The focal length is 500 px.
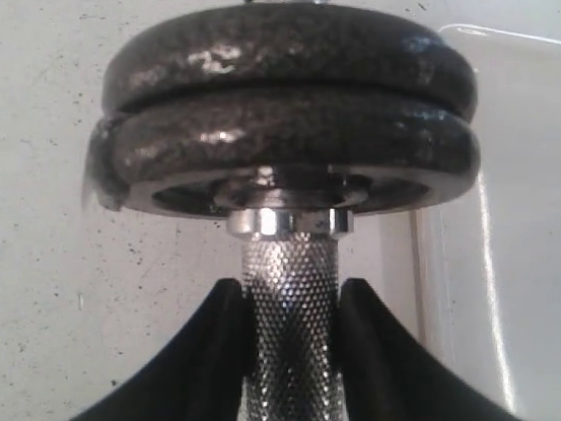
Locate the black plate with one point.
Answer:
[286,52]

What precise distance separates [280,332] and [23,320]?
0.265 feet

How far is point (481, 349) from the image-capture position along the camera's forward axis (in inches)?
8.50

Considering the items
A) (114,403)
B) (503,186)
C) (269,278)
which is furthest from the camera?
(503,186)

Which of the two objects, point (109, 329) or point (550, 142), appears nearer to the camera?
point (109, 329)

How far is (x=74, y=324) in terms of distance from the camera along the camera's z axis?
0.463 ft

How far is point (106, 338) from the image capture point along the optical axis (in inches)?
5.67

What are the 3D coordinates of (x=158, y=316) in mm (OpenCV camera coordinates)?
(-36, 31, 151)

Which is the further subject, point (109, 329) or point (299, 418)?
point (109, 329)

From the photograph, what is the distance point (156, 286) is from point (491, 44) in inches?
7.91

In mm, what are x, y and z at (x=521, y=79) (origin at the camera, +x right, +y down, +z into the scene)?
(124, -67, 255)

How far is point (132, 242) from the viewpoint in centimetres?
15.0

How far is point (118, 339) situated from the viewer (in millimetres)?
145

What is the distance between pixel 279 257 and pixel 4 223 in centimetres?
8.9

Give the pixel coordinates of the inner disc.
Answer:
[286,154]

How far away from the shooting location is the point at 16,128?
14.4 centimetres

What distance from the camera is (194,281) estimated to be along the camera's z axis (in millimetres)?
157

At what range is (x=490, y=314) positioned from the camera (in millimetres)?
221

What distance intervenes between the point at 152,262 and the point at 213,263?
19mm
